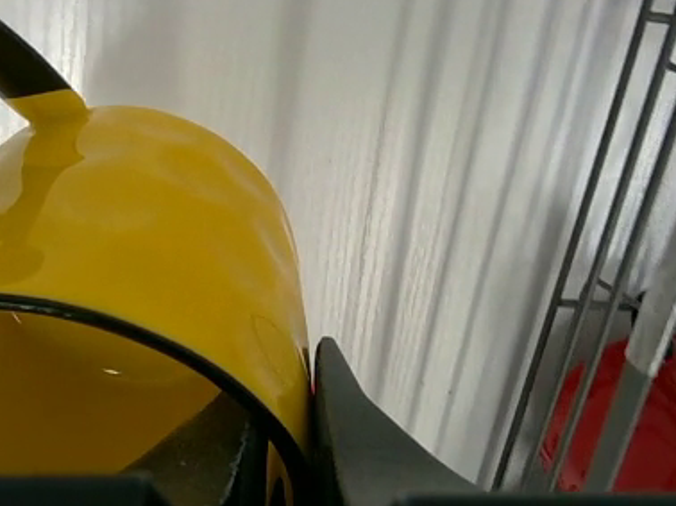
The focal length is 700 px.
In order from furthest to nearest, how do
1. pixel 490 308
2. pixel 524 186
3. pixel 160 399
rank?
1. pixel 490 308
2. pixel 524 186
3. pixel 160 399

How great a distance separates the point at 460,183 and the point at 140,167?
172mm

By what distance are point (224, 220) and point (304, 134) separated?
138 millimetres

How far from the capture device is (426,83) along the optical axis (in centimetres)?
25.8

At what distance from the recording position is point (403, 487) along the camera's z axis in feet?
0.244

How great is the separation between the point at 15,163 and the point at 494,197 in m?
0.199

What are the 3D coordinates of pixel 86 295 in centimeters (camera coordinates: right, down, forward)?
(-3.3, 0.6, 9.0)

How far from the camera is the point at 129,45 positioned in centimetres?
23.5

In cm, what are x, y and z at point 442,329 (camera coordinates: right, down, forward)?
(4.4, 3.3, 30.3)

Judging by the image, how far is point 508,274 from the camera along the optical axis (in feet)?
0.974

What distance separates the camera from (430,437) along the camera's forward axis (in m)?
0.326

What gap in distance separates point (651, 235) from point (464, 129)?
0.320ft

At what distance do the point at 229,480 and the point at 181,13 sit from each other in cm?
19.3

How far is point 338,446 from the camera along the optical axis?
0.089 meters

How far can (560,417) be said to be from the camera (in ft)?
1.028

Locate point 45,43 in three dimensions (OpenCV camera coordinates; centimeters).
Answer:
(-9.8, -7.0, 23.0)

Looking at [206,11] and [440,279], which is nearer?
[206,11]

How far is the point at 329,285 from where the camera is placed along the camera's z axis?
0.935 ft

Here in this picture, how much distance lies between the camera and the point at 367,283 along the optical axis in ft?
0.943

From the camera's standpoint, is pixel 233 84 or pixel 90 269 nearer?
pixel 90 269

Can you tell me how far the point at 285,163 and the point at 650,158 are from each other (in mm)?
146

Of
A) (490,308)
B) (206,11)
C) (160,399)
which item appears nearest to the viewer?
(160,399)

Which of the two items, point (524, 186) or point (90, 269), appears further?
point (524, 186)
